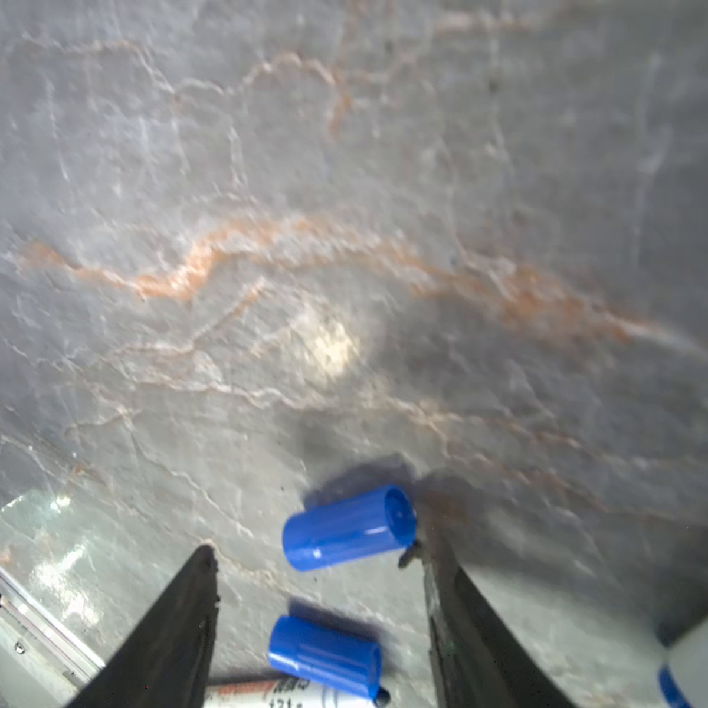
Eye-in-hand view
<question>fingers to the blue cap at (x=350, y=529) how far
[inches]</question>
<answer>About 0.5 in</answer>
